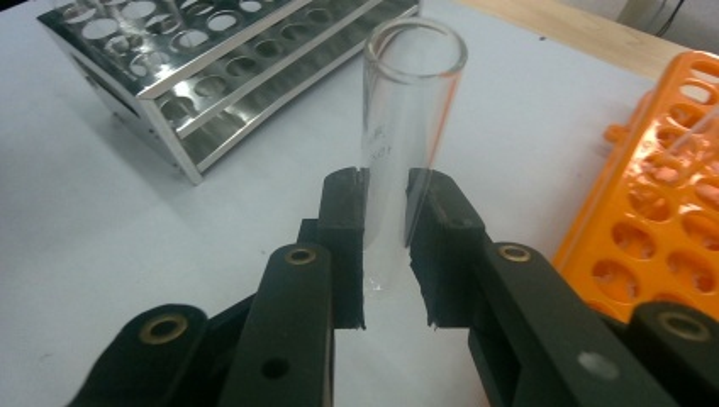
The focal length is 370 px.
<question>How far from the camera would you say the point at (655,55) is? Answer in a sentence.</question>
<answer>From where the picture was taken, the point at (655,55) is about 323 millimetres away.</answer>
<question>Less than 100 millimetres from the camera: is that where the point at (433,380) is?</question>
<answer>no</answer>
<question>what's the gap in depth from the point at (297,284) to the point at (621,311)
Answer in a sentence.</question>
<answer>The additional distance from the camera to the point at (621,311), beyond the point at (297,284), is 69 millimetres.</answer>
<question>At what distance from the camera does the point at (652,246) appear? Answer in a sentence.</question>
<answer>The camera sees the point at (652,246) at a depth of 152 millimetres.</answer>
<question>Compute the depth of the point at (43,189) in camera coordinates. Answer in a sentence.</question>
<answer>The depth at the point at (43,189) is 231 millimetres.</answer>
